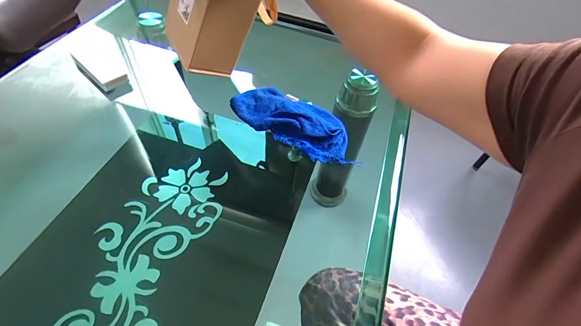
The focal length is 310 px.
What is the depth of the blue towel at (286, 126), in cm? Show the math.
Edge pixels: (233, 96), (358, 163)
Actual span ≈ 23.1 cm
Span in pixels = sqrt((358 - 233)^2 + (163 - 96)^2) = 142 px
Depth = focal length * actual span / span in pixels = 310 * 23.1 / 142 = 50.4 cm
